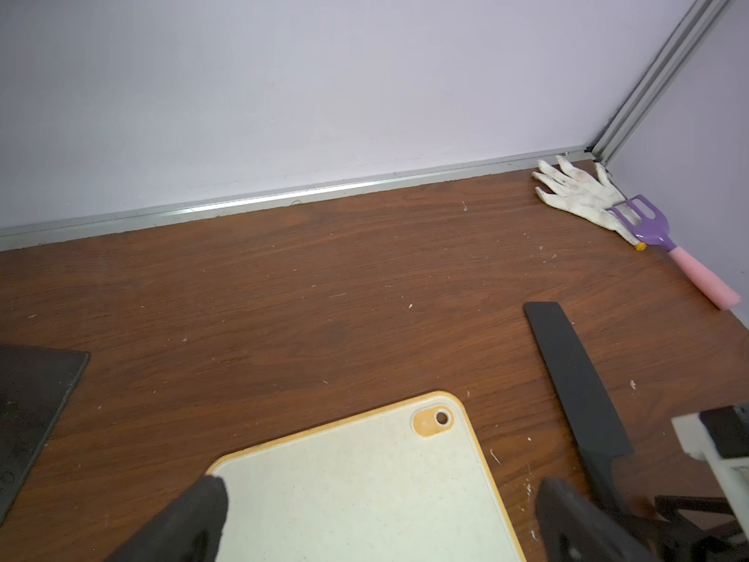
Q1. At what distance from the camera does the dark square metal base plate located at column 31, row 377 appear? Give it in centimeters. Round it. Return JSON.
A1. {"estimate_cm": 31}

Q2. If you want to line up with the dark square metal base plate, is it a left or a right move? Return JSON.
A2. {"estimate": "left"}

